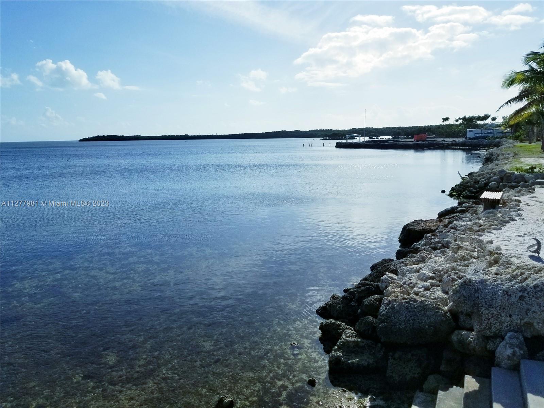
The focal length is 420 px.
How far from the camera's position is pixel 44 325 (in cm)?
910

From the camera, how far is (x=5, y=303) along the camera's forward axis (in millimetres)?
10281

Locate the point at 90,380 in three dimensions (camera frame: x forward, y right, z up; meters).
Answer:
(7.12, -3.06, -2.98)

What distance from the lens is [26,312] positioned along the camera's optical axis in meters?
9.73

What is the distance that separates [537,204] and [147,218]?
1595 cm

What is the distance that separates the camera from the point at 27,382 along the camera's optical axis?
23.5 feet

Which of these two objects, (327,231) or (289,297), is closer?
(289,297)

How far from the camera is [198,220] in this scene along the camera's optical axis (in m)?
19.4

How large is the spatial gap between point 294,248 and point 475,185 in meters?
14.6

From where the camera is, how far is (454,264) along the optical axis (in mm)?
8352

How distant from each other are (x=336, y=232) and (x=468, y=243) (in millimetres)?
6933

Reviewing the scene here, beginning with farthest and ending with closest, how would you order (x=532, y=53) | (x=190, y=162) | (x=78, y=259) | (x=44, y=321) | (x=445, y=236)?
(x=190, y=162)
(x=532, y=53)
(x=78, y=259)
(x=445, y=236)
(x=44, y=321)

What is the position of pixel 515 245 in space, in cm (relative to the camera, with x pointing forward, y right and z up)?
(858, 496, -85)

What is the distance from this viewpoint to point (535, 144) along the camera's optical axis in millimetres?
49031

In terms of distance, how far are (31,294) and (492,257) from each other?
1073 centimetres

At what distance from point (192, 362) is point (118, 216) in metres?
14.8

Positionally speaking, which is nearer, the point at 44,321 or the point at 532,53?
the point at 44,321

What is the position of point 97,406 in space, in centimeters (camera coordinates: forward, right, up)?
(646, -268, -311)

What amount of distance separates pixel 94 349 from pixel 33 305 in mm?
3045

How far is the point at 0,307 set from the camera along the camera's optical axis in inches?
397

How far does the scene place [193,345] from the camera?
8.16 meters

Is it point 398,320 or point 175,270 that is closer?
point 398,320

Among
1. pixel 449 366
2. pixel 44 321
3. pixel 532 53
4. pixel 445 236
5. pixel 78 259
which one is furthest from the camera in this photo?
pixel 532 53
